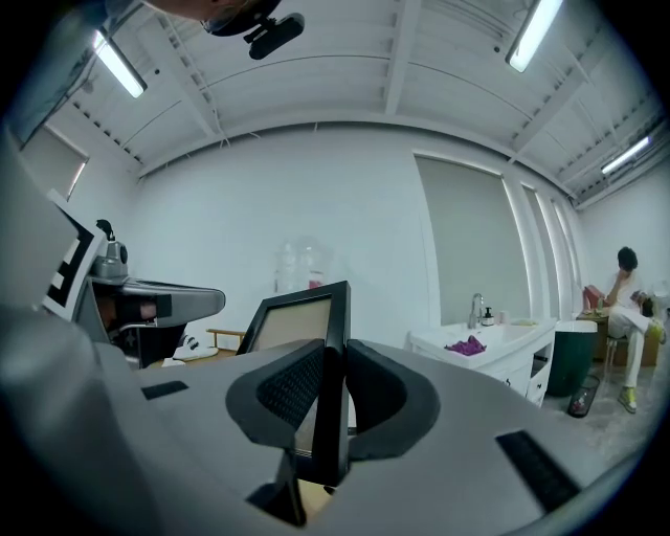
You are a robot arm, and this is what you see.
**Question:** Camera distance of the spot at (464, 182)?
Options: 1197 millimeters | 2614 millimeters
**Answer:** 1197 millimeters

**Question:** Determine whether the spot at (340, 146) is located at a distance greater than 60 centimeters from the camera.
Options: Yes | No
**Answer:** Yes

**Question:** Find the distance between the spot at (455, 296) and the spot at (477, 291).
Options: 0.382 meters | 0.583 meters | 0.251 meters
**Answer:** 0.251 meters

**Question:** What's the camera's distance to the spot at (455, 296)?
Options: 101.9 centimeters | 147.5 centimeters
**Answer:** 101.9 centimeters

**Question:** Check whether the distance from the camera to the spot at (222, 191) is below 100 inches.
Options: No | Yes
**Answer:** Yes

